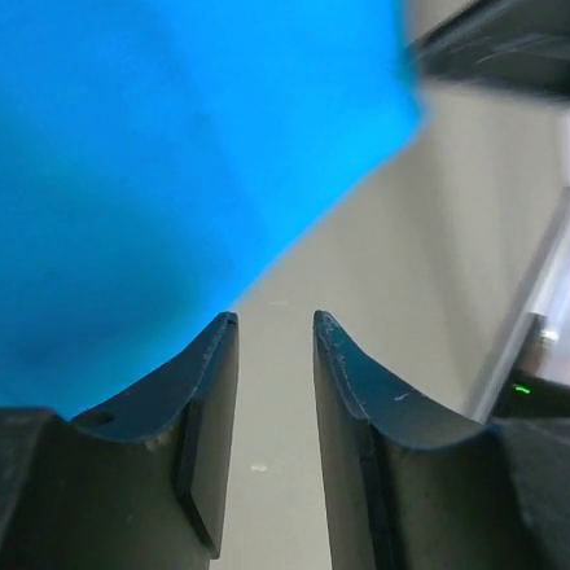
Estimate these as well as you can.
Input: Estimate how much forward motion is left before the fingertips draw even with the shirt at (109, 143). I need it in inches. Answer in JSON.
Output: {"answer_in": 1.7}
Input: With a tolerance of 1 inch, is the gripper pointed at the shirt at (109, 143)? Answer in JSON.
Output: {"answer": false}
